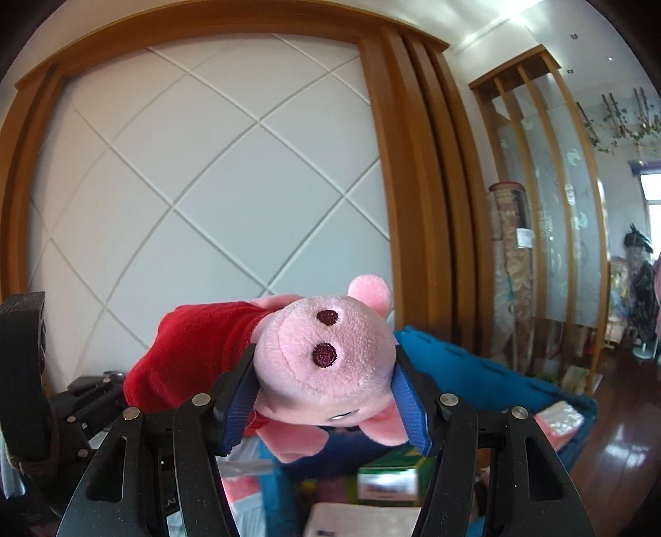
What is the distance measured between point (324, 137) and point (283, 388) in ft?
3.09

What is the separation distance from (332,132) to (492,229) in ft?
2.69

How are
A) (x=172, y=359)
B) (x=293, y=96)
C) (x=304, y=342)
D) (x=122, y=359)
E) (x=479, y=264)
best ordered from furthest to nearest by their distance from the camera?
(x=479, y=264)
(x=293, y=96)
(x=122, y=359)
(x=172, y=359)
(x=304, y=342)

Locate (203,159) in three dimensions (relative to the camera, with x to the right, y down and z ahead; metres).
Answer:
(-0.410, -0.410, 0.716)

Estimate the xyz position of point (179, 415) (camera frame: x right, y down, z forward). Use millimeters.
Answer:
(-45, 41, 61)

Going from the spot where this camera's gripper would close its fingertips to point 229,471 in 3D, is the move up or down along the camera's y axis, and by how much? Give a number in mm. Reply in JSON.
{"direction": "down", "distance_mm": 139}

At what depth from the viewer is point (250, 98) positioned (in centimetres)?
74.0

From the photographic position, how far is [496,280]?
0.97 metres

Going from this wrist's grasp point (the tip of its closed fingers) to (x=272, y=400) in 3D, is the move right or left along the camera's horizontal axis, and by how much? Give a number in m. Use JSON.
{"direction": "left", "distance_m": 0.024}

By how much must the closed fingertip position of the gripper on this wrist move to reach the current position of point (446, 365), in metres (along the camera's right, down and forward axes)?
(0.266, 0.149, 0.370)

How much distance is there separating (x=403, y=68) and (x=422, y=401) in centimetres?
119.7

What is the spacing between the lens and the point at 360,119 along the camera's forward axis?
874 millimetres

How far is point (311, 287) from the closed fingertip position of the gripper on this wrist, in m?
0.72

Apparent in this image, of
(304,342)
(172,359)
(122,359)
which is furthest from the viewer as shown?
(122,359)

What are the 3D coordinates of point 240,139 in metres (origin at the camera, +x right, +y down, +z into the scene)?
(-0.294, -0.492, 0.748)

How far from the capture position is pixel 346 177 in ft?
2.86

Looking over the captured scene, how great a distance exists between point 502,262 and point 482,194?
339mm

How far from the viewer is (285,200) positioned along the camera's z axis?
81.2cm

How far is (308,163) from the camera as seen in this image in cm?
82.7

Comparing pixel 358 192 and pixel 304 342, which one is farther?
pixel 358 192

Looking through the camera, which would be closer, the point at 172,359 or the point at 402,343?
the point at 172,359

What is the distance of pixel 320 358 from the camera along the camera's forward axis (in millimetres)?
93

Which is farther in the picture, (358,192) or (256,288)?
(358,192)

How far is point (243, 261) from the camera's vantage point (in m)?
0.78

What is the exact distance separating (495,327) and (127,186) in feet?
5.17

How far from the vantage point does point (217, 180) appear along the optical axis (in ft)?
2.42

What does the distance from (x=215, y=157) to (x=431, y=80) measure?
0.98m
